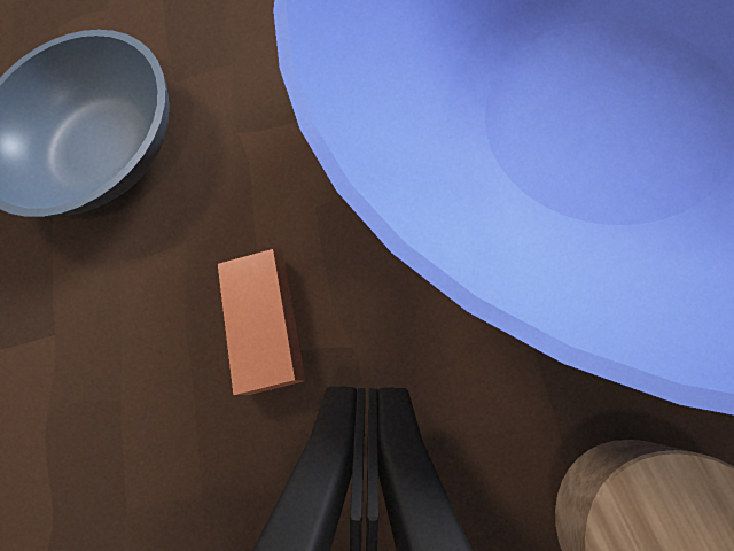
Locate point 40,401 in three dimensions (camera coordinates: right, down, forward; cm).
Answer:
(-11.3, 4.4, 14.1)

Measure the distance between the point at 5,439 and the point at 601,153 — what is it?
0.728 feet

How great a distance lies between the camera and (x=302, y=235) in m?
0.144

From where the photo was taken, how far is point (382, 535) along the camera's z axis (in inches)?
4.52

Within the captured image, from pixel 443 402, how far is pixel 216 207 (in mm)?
106

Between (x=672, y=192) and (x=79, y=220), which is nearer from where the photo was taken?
(x=672, y=192)

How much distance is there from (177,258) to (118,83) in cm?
8.2

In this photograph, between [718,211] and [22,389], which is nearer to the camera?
[718,211]

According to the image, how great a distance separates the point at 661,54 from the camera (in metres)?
0.139

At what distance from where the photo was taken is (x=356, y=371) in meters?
0.128

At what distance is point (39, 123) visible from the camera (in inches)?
6.52

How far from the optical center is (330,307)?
0.135 m

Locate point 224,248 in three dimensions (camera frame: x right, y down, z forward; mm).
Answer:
(-52, -10, 147)

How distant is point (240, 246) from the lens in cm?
14.6

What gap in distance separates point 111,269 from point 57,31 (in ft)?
0.424

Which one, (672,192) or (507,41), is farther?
(507,41)

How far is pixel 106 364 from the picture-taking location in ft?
0.463
